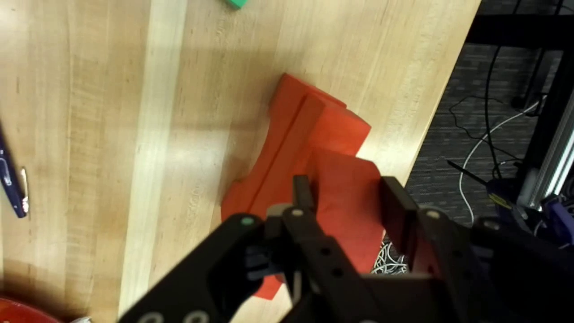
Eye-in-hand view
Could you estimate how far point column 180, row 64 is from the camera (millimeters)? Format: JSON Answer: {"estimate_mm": 277}
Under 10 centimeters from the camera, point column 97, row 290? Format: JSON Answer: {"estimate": false}
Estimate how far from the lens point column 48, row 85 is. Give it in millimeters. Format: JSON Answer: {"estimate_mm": 261}
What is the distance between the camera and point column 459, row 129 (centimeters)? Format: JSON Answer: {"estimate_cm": 164.0}
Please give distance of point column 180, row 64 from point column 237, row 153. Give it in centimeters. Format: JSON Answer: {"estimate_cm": 9.4}
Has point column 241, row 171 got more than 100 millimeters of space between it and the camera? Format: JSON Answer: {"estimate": true}
